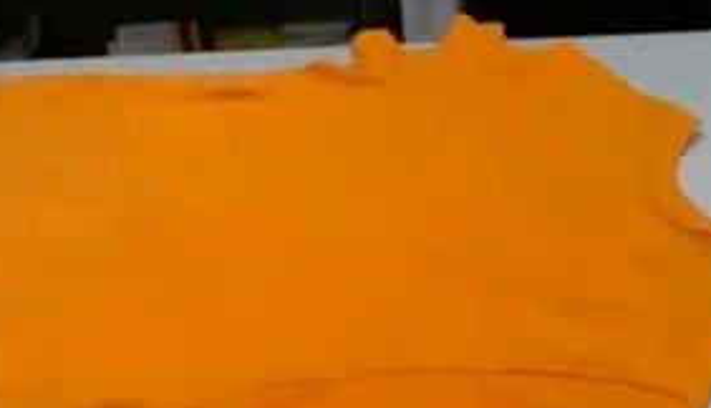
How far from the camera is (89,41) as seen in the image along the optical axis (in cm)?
205.6

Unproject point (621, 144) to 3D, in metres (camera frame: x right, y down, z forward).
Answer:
(0.146, -0.032, 0.451)

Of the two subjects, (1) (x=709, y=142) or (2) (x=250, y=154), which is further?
(2) (x=250, y=154)

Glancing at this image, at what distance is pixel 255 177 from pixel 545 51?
251 mm

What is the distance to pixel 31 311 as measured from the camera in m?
0.36

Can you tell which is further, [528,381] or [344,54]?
[344,54]

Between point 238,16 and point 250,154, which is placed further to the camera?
point 238,16

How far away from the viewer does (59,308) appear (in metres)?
0.36

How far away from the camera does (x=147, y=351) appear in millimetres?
318

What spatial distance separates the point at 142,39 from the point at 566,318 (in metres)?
1.74

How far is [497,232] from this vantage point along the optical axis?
0.38m

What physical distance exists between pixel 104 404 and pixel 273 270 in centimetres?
10.7

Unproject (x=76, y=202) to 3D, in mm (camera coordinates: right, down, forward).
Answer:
(-146, 1, 460)

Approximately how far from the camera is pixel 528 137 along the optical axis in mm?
477

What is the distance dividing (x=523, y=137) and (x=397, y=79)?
14.5 centimetres

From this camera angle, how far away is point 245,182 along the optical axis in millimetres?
464

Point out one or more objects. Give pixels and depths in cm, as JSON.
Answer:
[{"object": "shirt", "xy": [276, 263], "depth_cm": 37.5}]

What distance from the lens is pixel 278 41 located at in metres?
1.88
